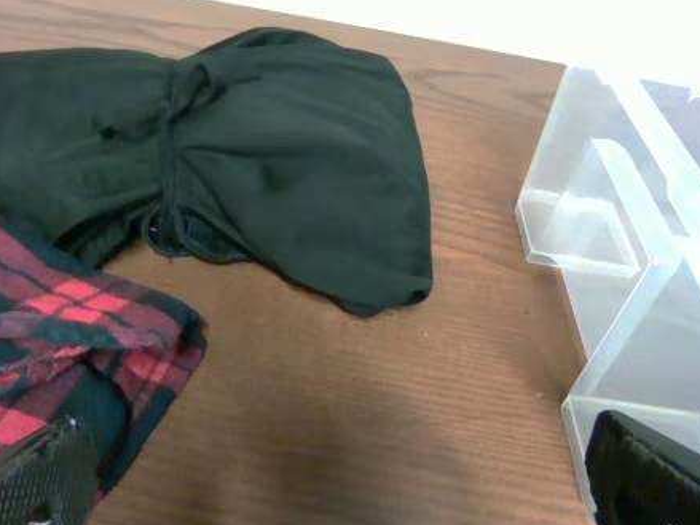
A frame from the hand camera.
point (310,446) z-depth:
233 millimeters
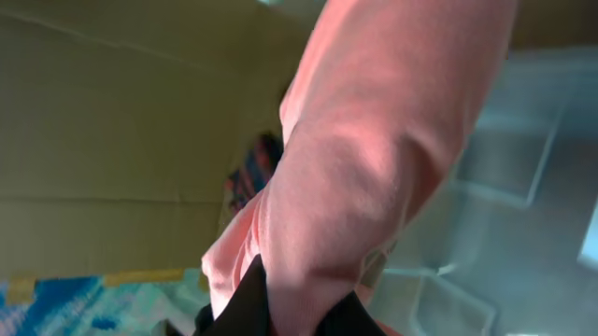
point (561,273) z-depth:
241 millimeters
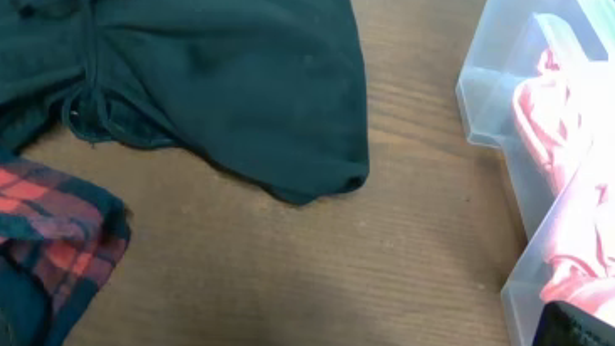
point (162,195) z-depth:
275 millimeters
